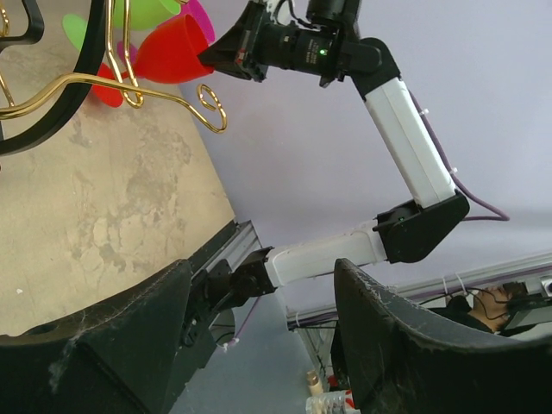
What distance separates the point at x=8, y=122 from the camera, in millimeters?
393
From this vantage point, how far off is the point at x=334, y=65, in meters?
0.453
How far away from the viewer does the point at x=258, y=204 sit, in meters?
0.877
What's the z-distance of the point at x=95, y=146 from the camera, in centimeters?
50.4
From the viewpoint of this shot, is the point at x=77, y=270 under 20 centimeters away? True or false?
False
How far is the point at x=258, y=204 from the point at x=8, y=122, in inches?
22.0
